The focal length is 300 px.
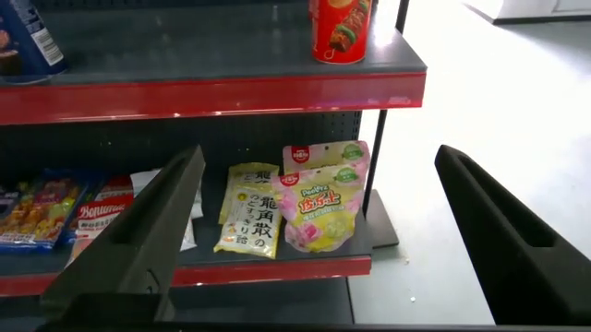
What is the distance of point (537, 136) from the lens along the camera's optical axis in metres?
1.770

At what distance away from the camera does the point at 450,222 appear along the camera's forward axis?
4.279 ft

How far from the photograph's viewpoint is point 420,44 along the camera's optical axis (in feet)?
8.456

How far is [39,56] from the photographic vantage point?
32.9 centimetres

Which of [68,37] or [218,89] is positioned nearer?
[218,89]

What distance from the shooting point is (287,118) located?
0.759 metres

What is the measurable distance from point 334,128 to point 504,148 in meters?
1.411

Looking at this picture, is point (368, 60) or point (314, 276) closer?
point (368, 60)

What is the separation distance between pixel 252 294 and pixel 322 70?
32.85 inches

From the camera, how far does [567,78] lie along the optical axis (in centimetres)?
220.6

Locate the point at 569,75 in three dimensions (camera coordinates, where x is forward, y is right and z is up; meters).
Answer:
(2.248, 2.001, 0.667)

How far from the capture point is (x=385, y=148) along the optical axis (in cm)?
172.2

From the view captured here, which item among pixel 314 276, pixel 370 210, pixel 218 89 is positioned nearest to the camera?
pixel 218 89

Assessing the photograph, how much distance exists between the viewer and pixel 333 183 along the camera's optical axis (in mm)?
557

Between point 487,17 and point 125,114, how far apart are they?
3.664 metres

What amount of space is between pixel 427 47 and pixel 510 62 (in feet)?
2.040

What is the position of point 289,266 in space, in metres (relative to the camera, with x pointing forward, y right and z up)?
(0.639, -0.015, -0.214)

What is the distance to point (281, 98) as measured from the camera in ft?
1.125

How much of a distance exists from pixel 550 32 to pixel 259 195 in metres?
3.366

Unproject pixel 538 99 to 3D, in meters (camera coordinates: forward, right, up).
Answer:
(2.035, 1.616, 0.446)

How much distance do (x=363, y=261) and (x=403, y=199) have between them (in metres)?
0.857

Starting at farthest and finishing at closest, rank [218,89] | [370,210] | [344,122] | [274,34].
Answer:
1. [370,210]
2. [344,122]
3. [274,34]
4. [218,89]

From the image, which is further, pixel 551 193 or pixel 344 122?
pixel 551 193
